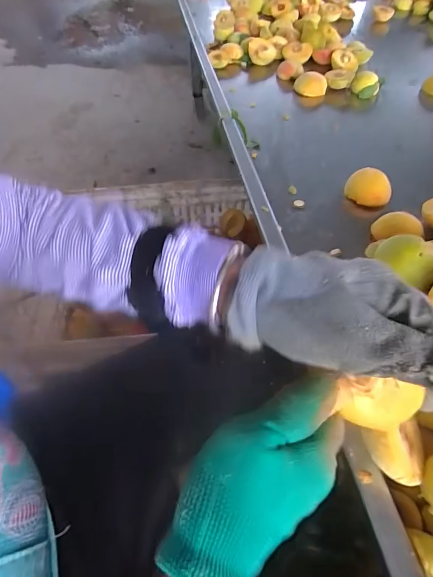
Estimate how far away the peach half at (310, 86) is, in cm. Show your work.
Edge pixels: (293, 85), (327, 85)
Real size ≈ 7.4 cm
Apparent size = 327 - 293 = 34 px
Focal length ≈ 370 px
Distance = focal length × real size / apparent size = 370 × 7.4 / 34 = 80.5 cm
